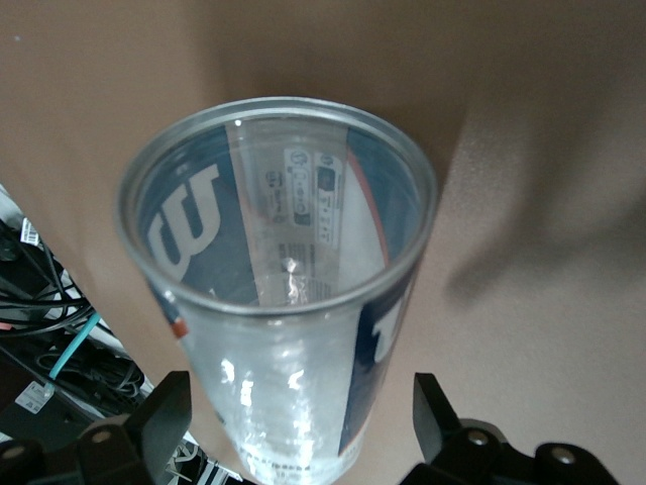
Question: From where the camera is, is the point at x=624, y=452 the more distant one compared to the point at x=283, y=66? Answer yes or no.
Answer: Yes.

Question: Answer this for the image: the point at x=599, y=431 closer to the camera than the point at x=222, y=146? Answer yes or no.
Answer: No.

Question: The point at x=283, y=66 and the point at x=624, y=452: distance in m?
Answer: 0.226 m.

Question: If I drew a straight line from the point at x=403, y=334 to the point at x=501, y=282, how long would it be in m?
Answer: 0.062 m.

